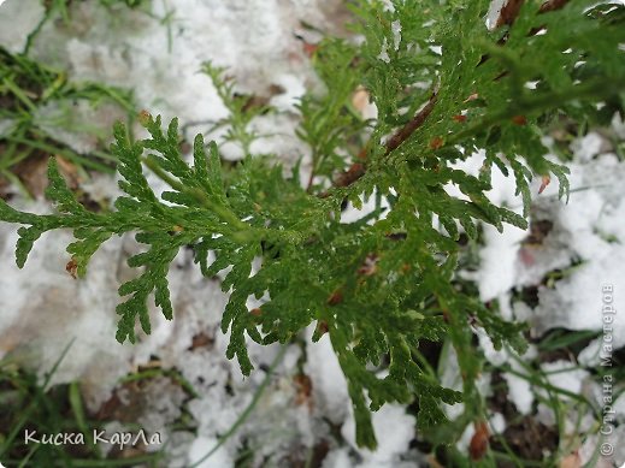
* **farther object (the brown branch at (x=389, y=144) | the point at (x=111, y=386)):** The point at (x=111, y=386).
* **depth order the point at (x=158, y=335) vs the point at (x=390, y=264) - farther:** The point at (x=158, y=335).
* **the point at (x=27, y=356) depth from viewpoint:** 33.2 centimetres.
